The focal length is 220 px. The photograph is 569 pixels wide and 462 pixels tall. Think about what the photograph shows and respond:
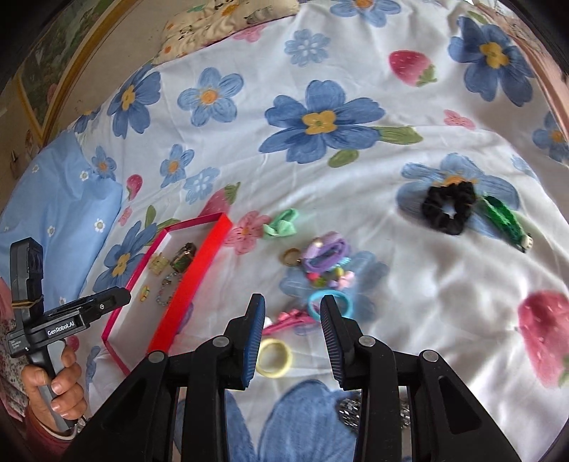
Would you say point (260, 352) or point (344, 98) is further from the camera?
point (344, 98)

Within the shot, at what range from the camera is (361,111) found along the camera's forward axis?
15.05 inches

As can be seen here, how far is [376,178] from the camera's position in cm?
27.3

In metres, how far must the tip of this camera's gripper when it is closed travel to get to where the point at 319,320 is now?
0.072

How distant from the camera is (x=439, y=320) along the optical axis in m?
0.139

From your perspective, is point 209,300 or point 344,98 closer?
point 209,300

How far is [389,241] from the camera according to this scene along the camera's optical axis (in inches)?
8.14

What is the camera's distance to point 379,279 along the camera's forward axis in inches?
7.42

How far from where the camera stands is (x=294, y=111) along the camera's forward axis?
449 millimetres

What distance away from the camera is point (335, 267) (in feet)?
0.699

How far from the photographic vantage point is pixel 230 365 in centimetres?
6.8

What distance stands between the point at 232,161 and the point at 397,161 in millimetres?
354

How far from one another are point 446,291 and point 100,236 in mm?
900

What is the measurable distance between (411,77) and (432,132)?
7.28 inches

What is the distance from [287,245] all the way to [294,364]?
0.464 ft

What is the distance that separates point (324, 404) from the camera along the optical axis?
0.432ft

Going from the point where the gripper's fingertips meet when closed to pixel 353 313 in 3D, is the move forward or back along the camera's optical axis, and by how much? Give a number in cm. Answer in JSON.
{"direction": "forward", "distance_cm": 5.0}

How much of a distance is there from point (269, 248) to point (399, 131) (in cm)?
31.1

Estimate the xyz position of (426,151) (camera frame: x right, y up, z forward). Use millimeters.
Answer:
(219, 144, 273)

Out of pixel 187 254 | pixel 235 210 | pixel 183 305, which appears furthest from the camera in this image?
pixel 235 210

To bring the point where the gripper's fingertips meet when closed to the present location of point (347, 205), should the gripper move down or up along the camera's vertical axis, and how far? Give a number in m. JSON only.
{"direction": "up", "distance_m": 0.081}

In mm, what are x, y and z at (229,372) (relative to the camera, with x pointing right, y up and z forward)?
(-21, -46, 65)

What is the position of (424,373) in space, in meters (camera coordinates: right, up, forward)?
(0.047, -0.045, 0.054)

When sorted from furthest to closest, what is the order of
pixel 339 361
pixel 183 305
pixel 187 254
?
pixel 187 254
pixel 183 305
pixel 339 361

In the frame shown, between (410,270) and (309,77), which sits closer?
(410,270)

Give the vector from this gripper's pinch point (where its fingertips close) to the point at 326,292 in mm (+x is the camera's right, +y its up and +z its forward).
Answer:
(36, -12, 73)

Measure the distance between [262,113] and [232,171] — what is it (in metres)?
0.170
